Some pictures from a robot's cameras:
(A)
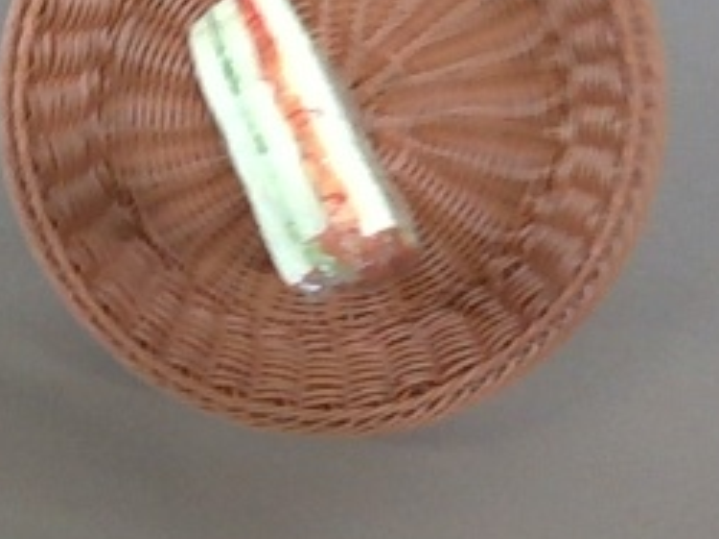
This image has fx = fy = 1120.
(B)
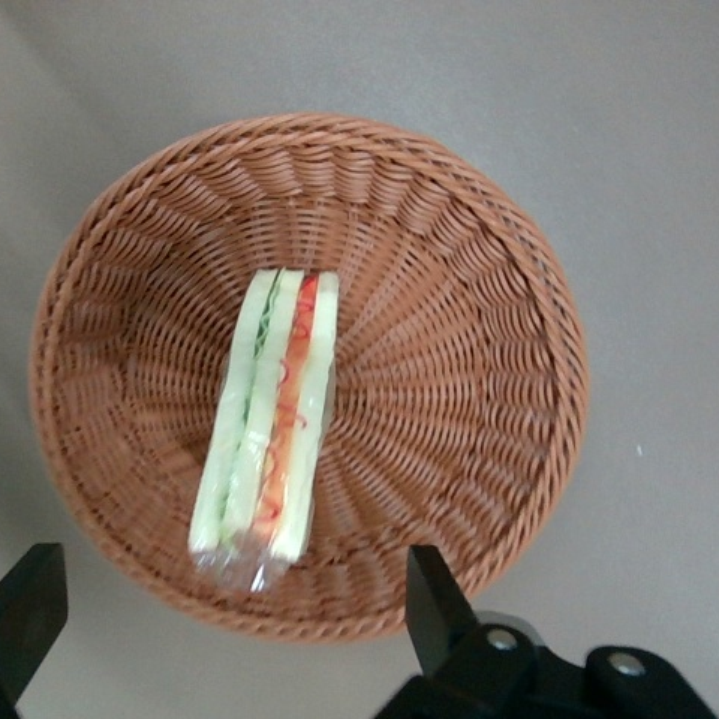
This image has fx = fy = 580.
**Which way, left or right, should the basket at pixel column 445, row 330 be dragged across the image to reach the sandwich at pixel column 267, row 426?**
left

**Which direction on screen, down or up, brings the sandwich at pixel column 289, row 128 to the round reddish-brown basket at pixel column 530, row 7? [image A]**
up

